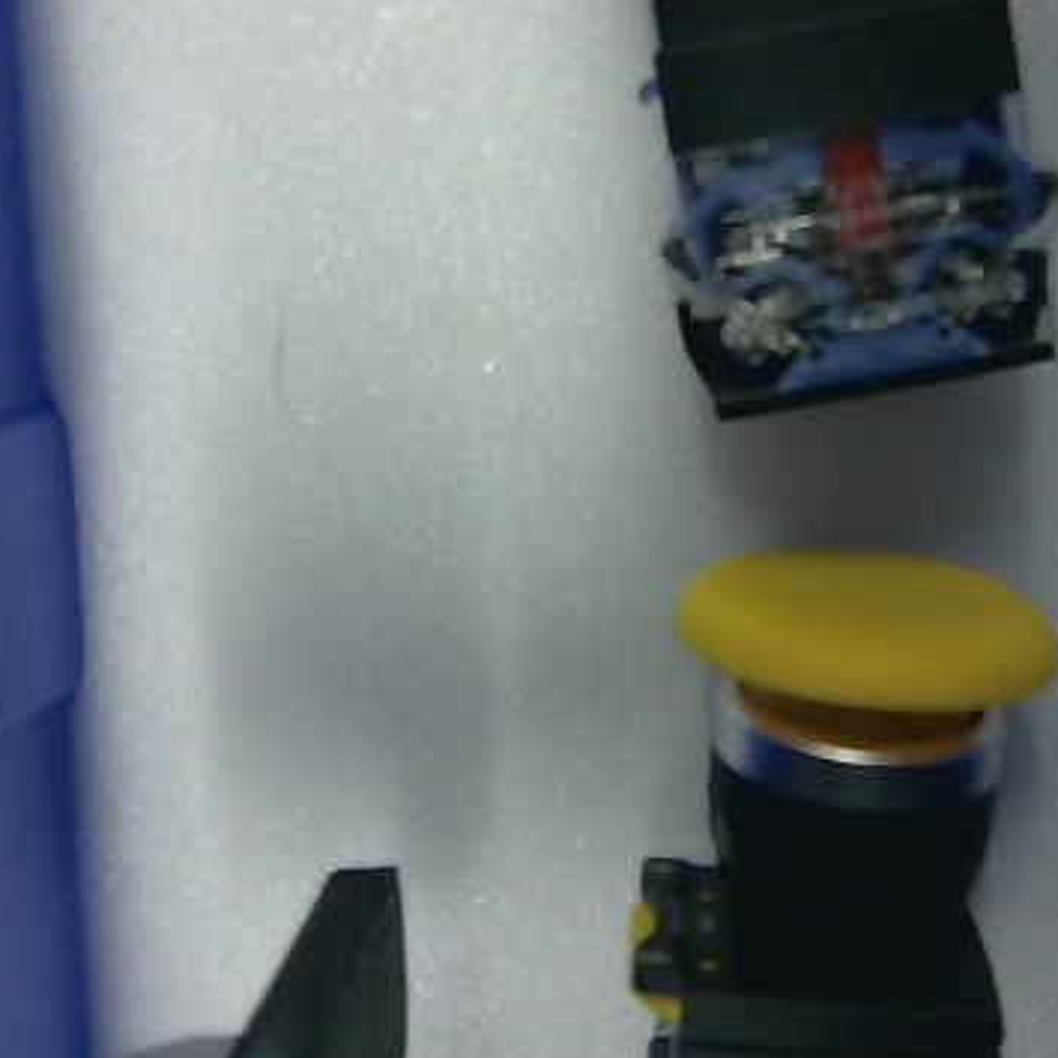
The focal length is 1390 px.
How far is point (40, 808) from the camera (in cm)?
15.5
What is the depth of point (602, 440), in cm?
16.0
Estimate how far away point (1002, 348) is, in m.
0.129
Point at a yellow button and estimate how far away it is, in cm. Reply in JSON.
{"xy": [832, 626], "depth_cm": 13.7}
